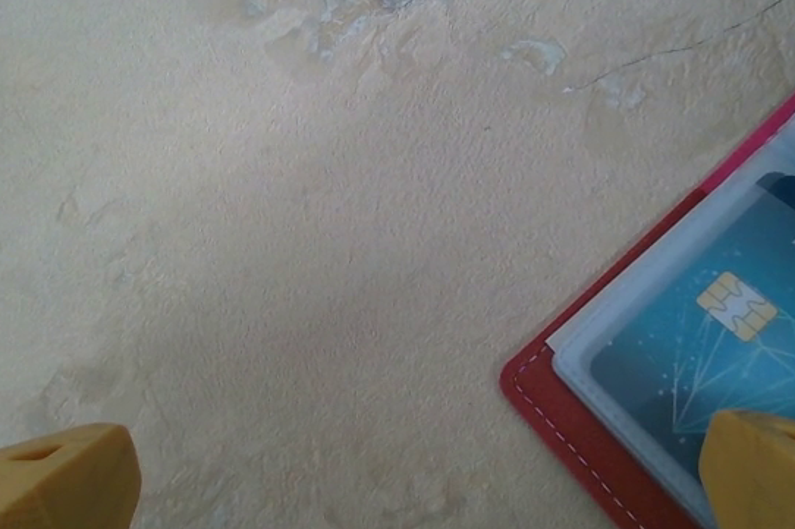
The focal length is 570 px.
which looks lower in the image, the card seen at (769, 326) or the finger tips the finger tips
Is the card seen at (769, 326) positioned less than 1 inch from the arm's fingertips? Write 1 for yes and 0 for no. 0
